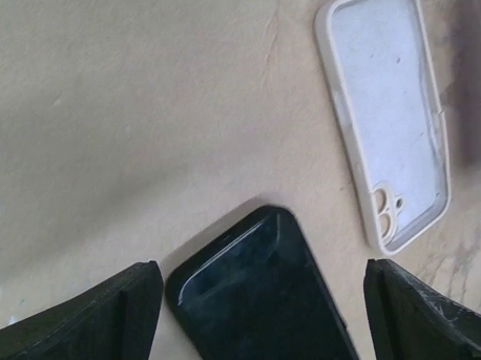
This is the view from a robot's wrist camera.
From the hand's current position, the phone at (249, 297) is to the left.
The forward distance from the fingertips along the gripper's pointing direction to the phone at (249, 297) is 2.9 centimetres.
